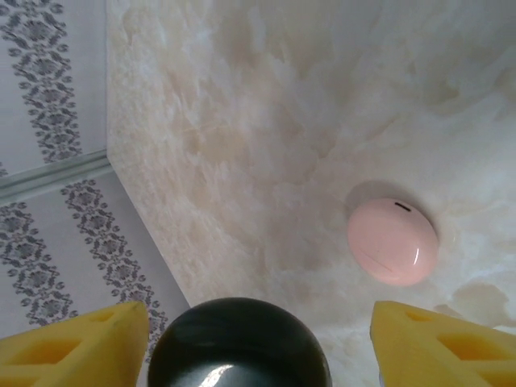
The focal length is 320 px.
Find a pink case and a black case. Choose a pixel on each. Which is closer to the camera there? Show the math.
Pink case: at (393, 242), depth ≈ 16.1 cm
Black case: at (239, 343), depth ≈ 7.3 cm
Depths: 7.3 < 16.1
Closer to the camera: black case
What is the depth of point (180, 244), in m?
0.498
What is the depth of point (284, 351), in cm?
7.4
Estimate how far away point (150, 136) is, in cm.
42.3
